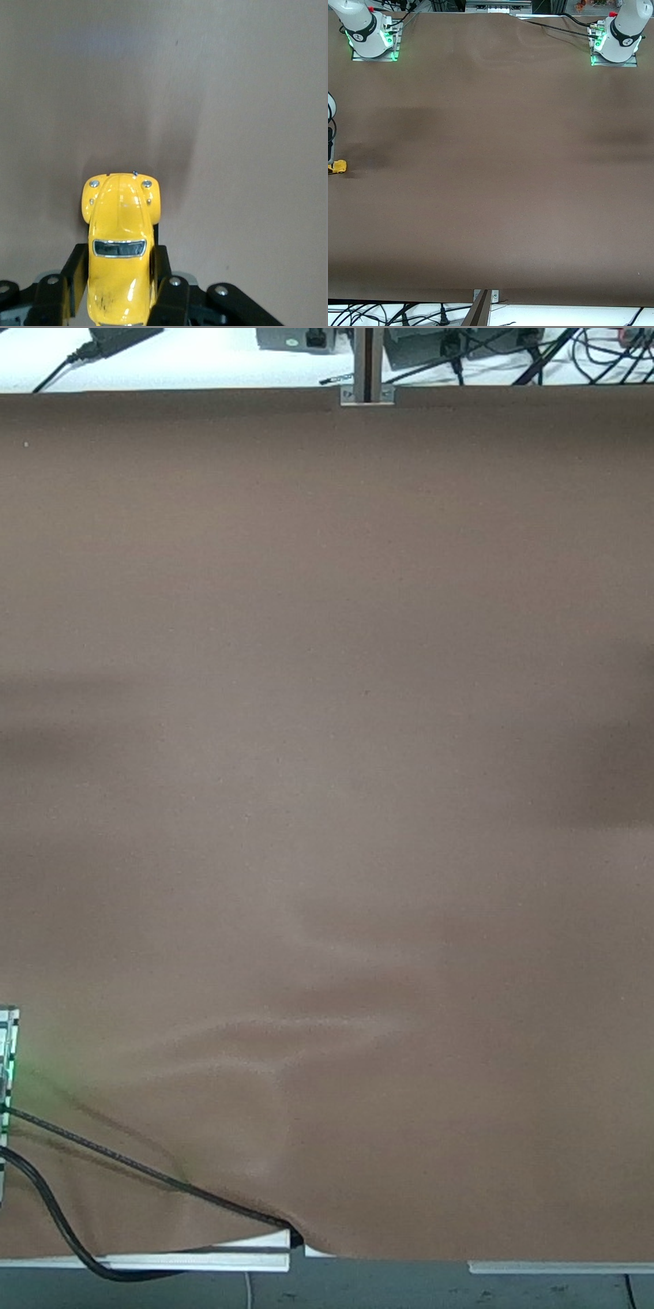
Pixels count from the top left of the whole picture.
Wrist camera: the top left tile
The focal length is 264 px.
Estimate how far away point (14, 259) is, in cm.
17.5
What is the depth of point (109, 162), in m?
0.17
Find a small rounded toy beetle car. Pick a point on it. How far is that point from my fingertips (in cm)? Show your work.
Where the fingertips would meet: at (122, 259), depth ≈ 16.4 cm
Small rounded toy beetle car: at (119, 255), depth ≈ 14.6 cm
Ahead = object depth − fingertip depth = 14.6 − 16.4 = -1.8 cm
Right of the fingertips ≈ 0.0 cm
Down from the fingertips ≈ -0.9 cm
Distance = √(ahead² + right² + down²) = √((-1.8)² + 0.0² + (-0.9)²) = 2.0 cm
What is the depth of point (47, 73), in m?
0.16
